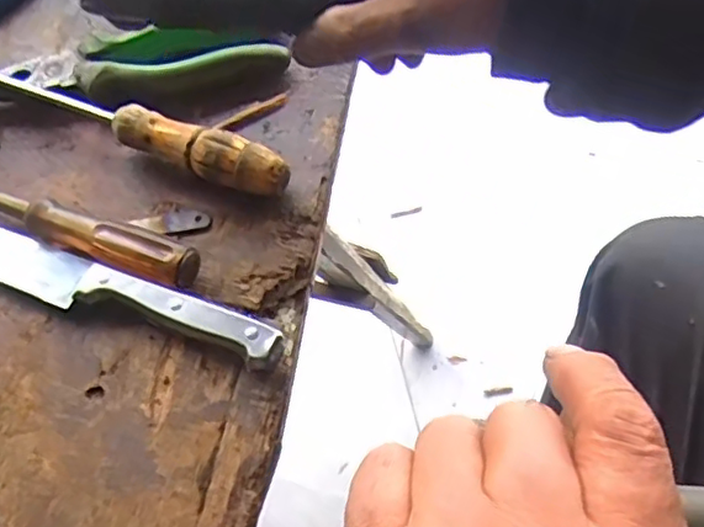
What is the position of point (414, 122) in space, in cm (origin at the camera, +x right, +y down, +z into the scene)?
(9.3, -20.8, 102.3)

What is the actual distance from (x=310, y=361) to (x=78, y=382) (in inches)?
25.54

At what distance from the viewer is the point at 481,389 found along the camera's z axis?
38.65 inches

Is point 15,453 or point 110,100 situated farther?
point 110,100

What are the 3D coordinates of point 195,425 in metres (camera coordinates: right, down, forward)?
(-0.079, 0.082, 0.346)

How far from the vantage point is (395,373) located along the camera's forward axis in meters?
0.994

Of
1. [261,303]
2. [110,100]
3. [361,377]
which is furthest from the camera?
[361,377]

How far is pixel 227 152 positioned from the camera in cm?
39.0

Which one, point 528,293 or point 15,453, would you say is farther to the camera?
point 528,293

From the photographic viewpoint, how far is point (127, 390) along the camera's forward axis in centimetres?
35.6

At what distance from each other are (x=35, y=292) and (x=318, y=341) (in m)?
0.649

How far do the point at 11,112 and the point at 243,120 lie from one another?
0.500 feet

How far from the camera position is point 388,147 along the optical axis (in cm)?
107.0

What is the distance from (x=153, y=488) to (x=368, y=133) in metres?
0.798

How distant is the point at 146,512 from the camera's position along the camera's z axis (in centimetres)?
32.7

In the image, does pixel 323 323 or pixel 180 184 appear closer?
pixel 180 184

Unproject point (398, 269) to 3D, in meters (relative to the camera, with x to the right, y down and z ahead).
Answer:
(0.082, 0.010, 1.205)

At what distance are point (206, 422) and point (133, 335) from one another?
0.066 m

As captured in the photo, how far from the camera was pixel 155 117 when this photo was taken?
40.8cm

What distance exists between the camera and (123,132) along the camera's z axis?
0.409 metres

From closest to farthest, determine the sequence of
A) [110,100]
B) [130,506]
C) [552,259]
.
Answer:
[130,506]
[110,100]
[552,259]

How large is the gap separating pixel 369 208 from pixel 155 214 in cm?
74.9

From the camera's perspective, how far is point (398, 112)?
3.333ft
